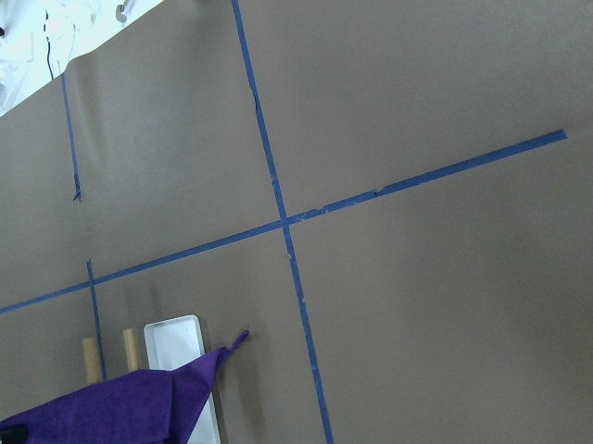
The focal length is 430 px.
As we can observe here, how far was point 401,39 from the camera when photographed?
19.43 inches

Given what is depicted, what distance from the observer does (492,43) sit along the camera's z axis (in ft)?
1.46

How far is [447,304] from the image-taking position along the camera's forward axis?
18.06 inches

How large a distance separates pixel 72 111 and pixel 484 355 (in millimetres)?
781

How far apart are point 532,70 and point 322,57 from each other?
240 millimetres

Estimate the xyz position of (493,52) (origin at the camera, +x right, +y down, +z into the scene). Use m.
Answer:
(0.204, -0.176, 0.445)

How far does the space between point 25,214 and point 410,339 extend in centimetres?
78.5

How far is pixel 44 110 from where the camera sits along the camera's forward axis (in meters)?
0.84

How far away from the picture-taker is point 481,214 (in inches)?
17.54

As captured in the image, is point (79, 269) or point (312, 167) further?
point (79, 269)

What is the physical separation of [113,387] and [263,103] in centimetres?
41.5

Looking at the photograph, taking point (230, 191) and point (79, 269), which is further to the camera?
point (79, 269)

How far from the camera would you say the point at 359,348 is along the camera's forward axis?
0.51 metres

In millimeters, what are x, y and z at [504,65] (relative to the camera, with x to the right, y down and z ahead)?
(213, -160, 440)

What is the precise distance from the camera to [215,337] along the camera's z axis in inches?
24.05

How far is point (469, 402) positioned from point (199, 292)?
0.38 m

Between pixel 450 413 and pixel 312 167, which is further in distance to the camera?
pixel 312 167

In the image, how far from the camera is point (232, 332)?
597mm

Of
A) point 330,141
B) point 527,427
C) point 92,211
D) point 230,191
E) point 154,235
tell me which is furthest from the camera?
point 92,211

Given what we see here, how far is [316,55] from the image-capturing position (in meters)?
0.55

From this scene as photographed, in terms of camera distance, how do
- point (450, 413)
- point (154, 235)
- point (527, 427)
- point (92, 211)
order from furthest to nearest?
1. point (92, 211)
2. point (154, 235)
3. point (450, 413)
4. point (527, 427)

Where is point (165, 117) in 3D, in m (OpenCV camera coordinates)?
(-0.208, -0.163, 0.675)

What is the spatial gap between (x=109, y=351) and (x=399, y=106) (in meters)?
0.60
